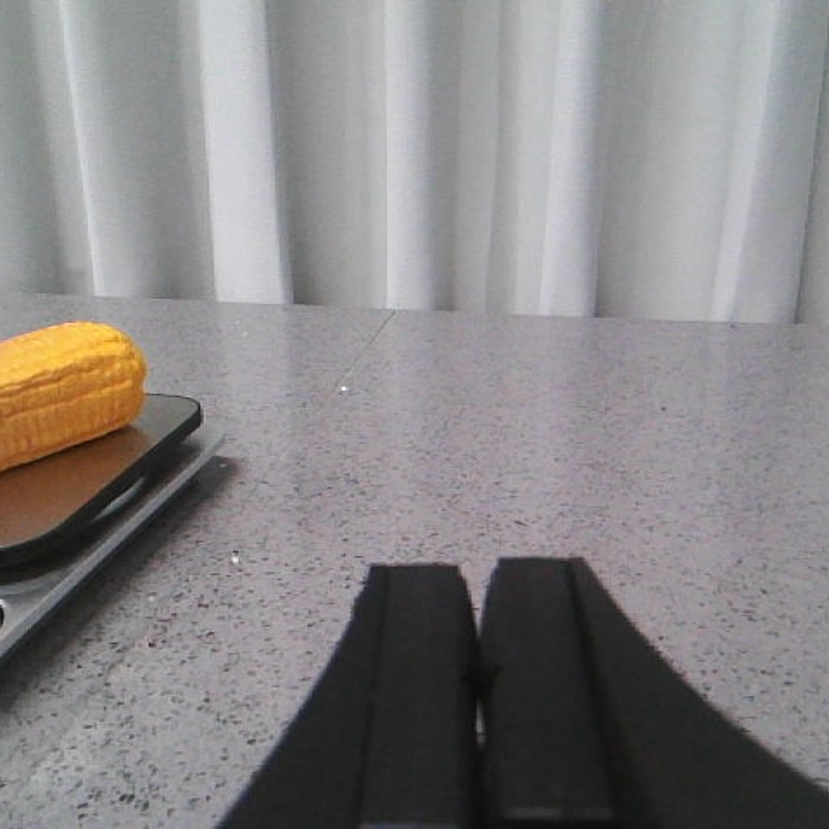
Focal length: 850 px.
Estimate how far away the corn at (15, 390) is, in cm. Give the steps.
Physical size: about 4.7 cm
Edge pixels: (1, 342), (36, 458)
Size in the image = sqrt((36 - 1)^2 + (458 - 342)^2) = 121 px
Distance from the camera = focal length * physical size / size in the image = 850 * 4.7 / 121 = 33.0 cm
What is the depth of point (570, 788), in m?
0.07
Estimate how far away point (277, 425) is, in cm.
47.0
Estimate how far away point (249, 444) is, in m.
0.44
